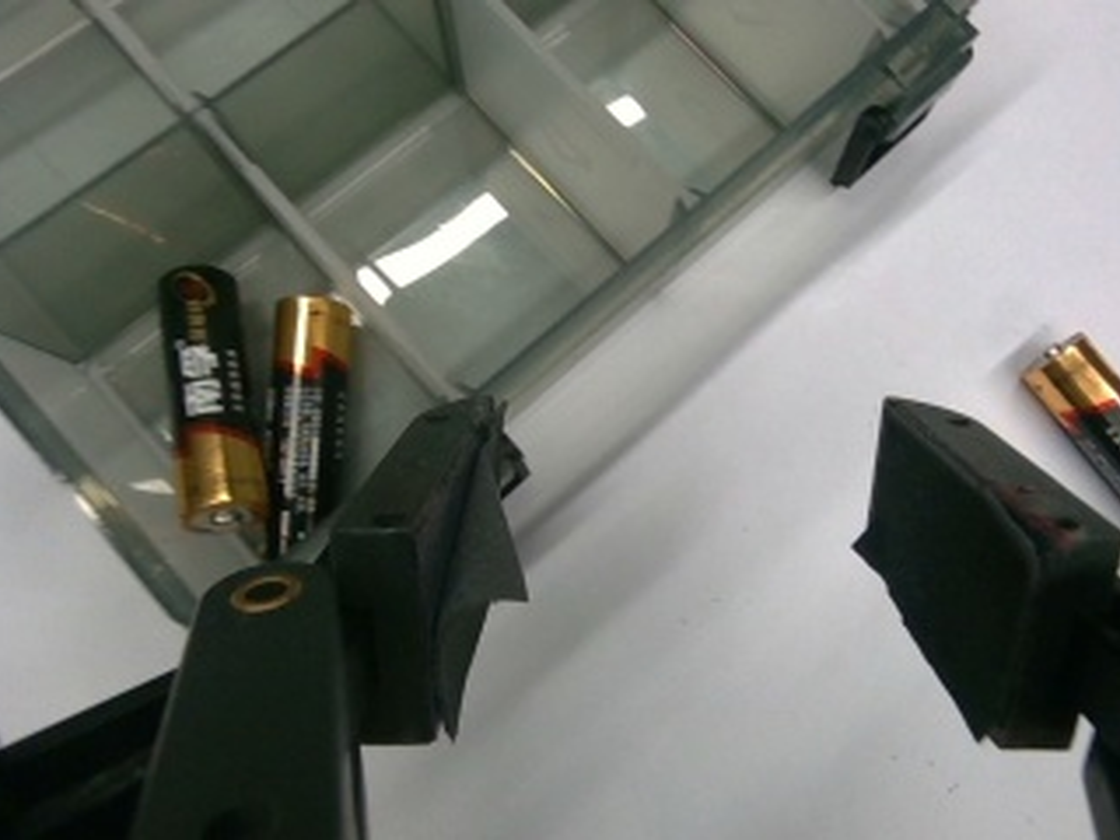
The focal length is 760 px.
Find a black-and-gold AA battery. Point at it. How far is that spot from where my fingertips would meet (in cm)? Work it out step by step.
Where the fingertips would meet: at (682, 464), depth ≈ 11.2 cm
Black-and-gold AA battery: at (309, 341), depth ≈ 13.9 cm
Ahead = object depth - fingertip depth = 13.9 - 11.2 = 2.7 cm
Right of the fingertips ≈ -6.6 cm
Down from the fingertips ≈ -2.1 cm
Straight-line distance = √(ahead² + right² + down²) = √(2.7² + (-6.6)² + (-2.1)²) = 7.4 cm
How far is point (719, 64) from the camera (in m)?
0.169
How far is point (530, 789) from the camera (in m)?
0.139
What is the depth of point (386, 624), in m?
0.066
